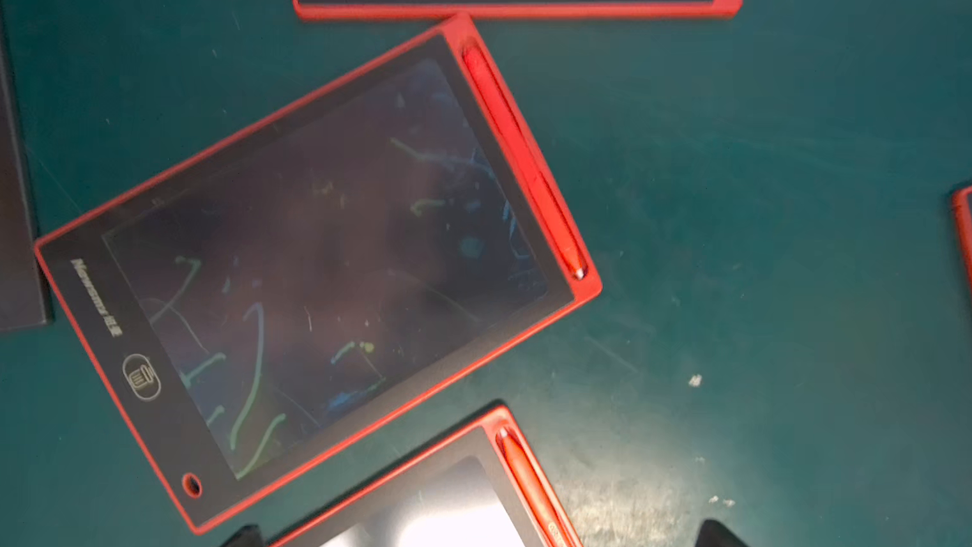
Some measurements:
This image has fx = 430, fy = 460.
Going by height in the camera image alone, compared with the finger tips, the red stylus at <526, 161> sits higher.
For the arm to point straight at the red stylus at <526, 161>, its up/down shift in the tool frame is 4.5 centimetres up.
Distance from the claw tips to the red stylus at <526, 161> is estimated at 15.9 centimetres.
